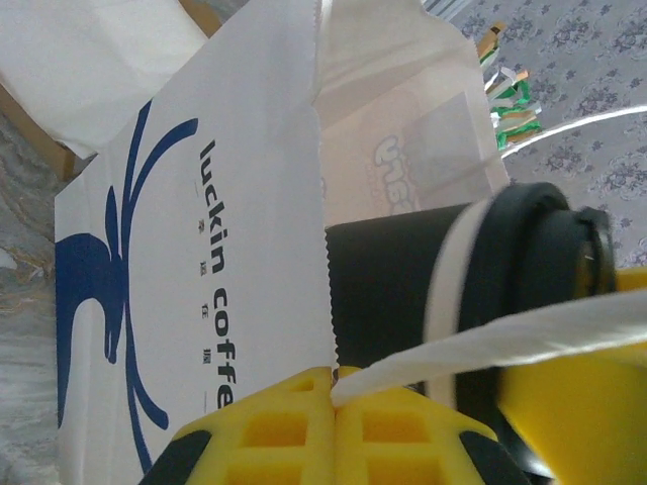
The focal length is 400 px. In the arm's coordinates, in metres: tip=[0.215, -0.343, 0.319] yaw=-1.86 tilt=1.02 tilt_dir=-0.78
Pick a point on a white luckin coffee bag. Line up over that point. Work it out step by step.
White luckin coffee bag: pixel (192, 202)
Going straight down, the gripper lands at: (334, 392)
Error right in the picture ~ -0.020 m
Error up in the picture ~ 0.073 m
Picture right, in the arm's axes = (cos(yaw), sin(yaw)) = (cos(-1.86), sin(-1.86)) = (-0.285, -0.958)
Picture up, in the arm's axes = (-sin(yaw), cos(yaw)) = (0.958, -0.285)
Move = error right * picture right + error up * picture up = -0.020 * (-0.285, -0.958) + 0.073 * (0.958, -0.285) = (0.076, -0.002) m
Target = tip + move = (0.215, -0.343) + (0.076, -0.002) = (0.291, -0.345) m
Distance to move = sqrt(0.076**2 + (-0.002)**2) = 0.076 m
Already lined up (within 0.02 m)? 0.076 >= 0.02, so no
